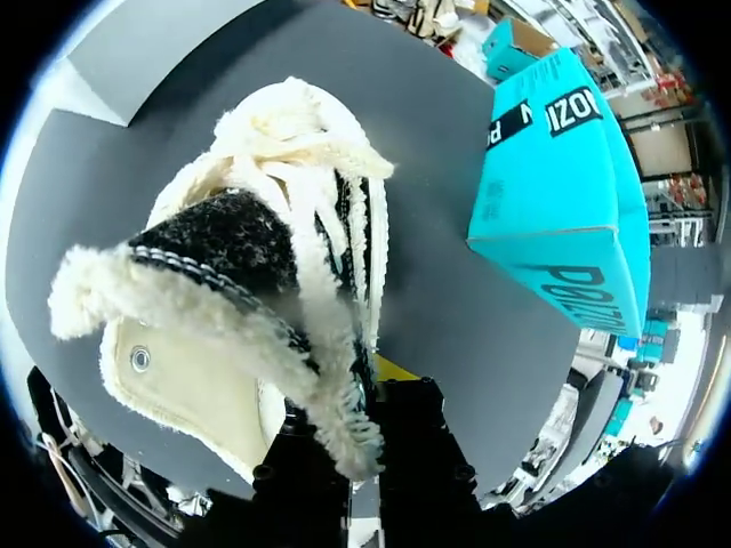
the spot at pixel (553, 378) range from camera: 31.6 centimeters
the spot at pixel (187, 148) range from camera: 14.9 centimeters
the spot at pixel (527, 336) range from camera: 27.4 centimeters
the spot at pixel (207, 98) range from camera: 14.8 centimeters
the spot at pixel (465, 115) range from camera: 23.4 centimeters
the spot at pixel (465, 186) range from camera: 23.2 centimeters
